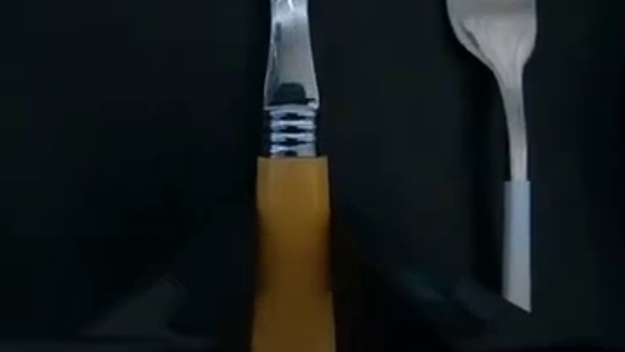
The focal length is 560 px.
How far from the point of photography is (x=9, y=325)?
3.80 inches

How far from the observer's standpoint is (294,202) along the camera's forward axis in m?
0.098

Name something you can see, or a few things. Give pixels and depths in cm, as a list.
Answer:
- spoon (294, 28): 10.3 cm
- fork (508, 28): 11.5 cm

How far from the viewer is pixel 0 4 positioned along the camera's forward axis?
92mm

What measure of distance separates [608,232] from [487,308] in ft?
0.235

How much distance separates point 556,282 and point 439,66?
0.171ft

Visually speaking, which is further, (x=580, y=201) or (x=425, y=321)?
(x=580, y=201)

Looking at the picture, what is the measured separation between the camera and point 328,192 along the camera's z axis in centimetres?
10.3

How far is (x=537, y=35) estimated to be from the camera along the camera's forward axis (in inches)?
4.75

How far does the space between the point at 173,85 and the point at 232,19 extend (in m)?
0.017

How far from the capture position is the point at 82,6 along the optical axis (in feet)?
0.315

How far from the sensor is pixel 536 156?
122mm

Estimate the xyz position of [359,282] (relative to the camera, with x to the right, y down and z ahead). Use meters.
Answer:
(0.007, 0.016, 0.086)

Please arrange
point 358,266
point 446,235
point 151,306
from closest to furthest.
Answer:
point 151,306, point 358,266, point 446,235

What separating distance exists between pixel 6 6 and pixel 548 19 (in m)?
0.108

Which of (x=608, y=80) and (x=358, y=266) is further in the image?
(x=608, y=80)

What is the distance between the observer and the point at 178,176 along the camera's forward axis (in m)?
0.103

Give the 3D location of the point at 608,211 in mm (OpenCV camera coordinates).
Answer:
(63, 7, 128)
